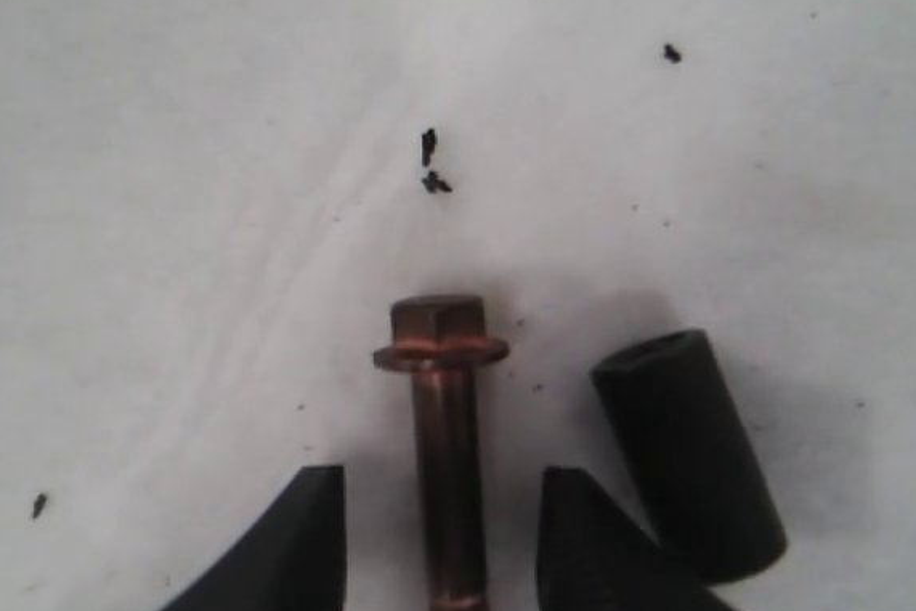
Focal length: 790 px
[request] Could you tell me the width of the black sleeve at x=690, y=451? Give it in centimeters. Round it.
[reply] 2 cm
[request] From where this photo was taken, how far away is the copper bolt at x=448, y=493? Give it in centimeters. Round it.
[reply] 11 cm
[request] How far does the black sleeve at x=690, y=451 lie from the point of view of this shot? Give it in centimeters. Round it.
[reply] 11 cm
